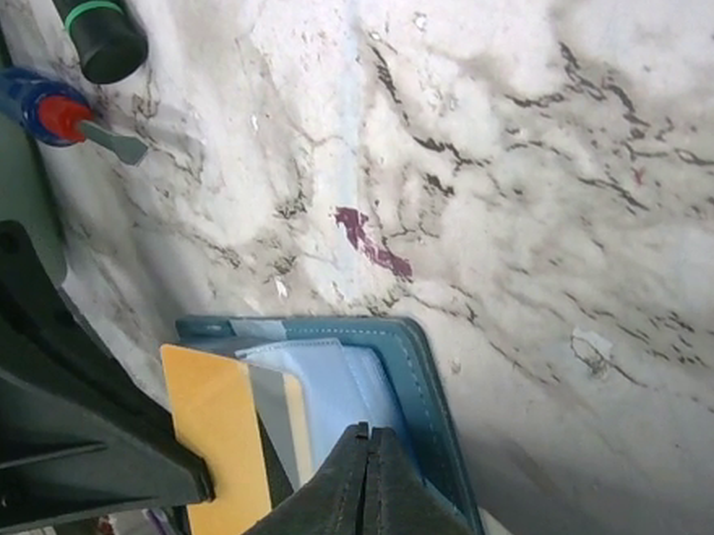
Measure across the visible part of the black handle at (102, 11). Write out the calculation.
Physical size ≈ 1.7 cm
Edges: (65, 28), (123, 3)
Size in pixels = √((123 - 65)² + (28 - 3)²) = 63 px
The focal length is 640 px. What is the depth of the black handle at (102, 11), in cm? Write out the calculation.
Depth = focal length × physical size / size in pixels = 640 × 1.7 / 63 = 17.3 cm
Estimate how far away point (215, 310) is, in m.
0.226
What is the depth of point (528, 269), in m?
0.102
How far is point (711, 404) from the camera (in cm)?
8.6
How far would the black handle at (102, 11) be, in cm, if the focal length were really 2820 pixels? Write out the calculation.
Depth = focal length × physical size / size in pixels = 2820 × 1.7 / 63 = 76.1 cm
